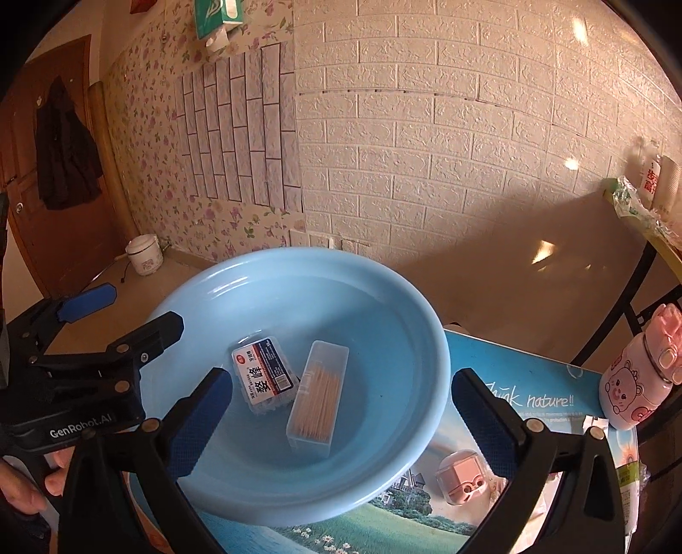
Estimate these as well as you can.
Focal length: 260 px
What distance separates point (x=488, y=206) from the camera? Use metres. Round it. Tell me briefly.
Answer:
Measured from the camera, point (x=488, y=206) is 0.58 metres away.
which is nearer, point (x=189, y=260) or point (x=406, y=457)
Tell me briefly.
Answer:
Of the two, point (x=189, y=260) and point (x=406, y=457), the one nearest the camera is point (x=406, y=457).
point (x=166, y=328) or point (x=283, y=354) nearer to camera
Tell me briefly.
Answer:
Between point (x=166, y=328) and point (x=283, y=354), the lens is nearest to point (x=166, y=328).
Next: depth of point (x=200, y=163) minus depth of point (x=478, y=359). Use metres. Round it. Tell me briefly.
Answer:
With point (x=478, y=359) set to zero depth, point (x=200, y=163) sits at 0.63 metres.
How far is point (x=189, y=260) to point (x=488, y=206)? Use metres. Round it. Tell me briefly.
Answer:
The 3D distance between point (x=189, y=260) and point (x=488, y=206) comes to 1.52 metres.
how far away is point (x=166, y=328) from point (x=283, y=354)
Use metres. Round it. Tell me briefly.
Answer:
Taking depth into account, point (x=283, y=354) and point (x=166, y=328) are 0.14 metres apart.
